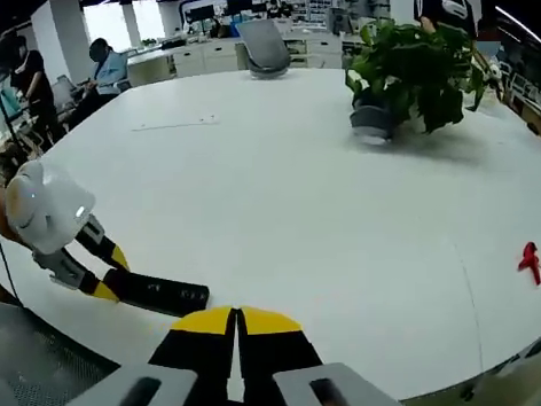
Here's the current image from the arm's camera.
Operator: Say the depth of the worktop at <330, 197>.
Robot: Maybe 14.7 inches.
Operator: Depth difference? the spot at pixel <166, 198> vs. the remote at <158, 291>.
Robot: It's 5.5 inches deeper.
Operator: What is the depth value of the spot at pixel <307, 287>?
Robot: The depth is 10.6 inches.
